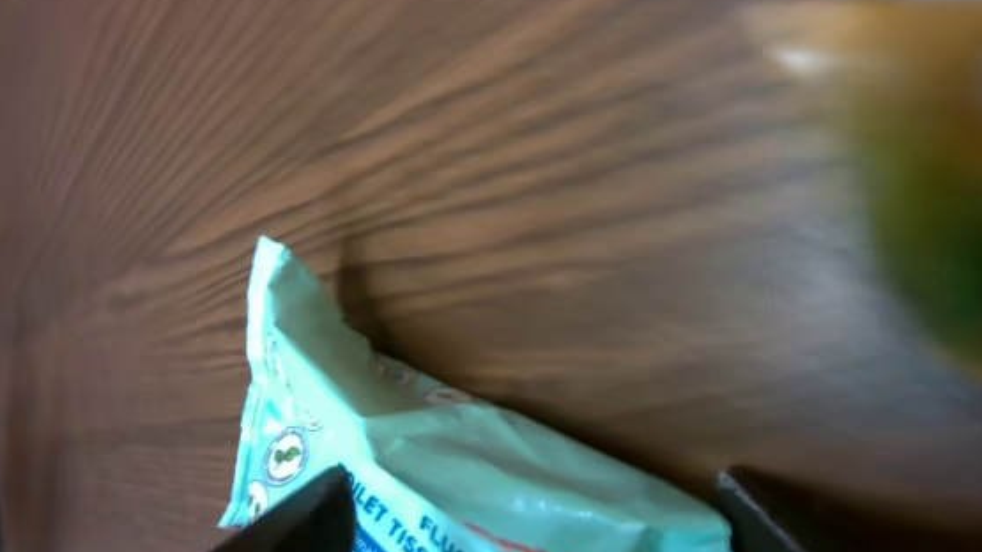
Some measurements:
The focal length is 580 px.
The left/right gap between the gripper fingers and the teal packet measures 0.3 cm to the left.
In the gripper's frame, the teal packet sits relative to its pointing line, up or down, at 0.9 cm down.
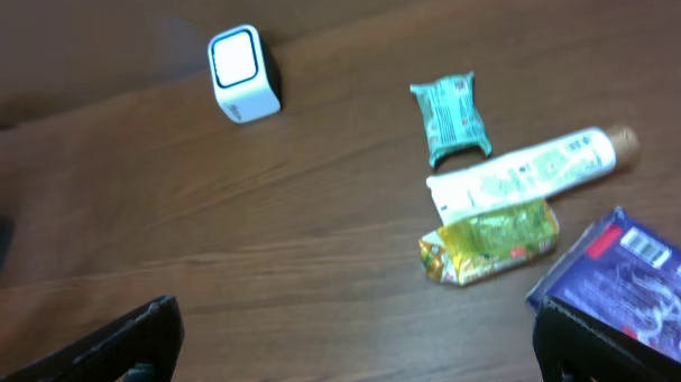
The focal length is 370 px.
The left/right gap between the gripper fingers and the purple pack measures 22.2 cm to the right.
